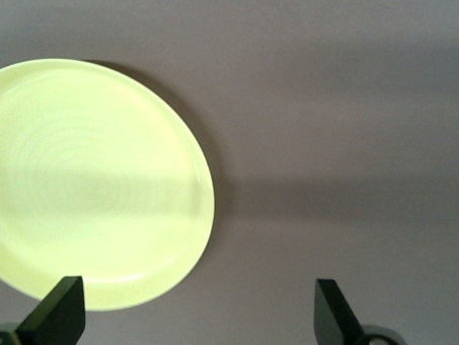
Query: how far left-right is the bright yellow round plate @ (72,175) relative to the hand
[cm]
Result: From here, 9.7 centimeters to the left.
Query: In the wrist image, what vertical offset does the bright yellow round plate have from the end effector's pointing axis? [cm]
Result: Move 2.7 centimeters up.
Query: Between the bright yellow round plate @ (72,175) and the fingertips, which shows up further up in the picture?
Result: The bright yellow round plate @ (72,175) is further up in the picture.
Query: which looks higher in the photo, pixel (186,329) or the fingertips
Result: The fingertips are higher in the photo.
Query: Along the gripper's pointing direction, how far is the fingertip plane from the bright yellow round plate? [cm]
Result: Roughly 11.1 centimeters.
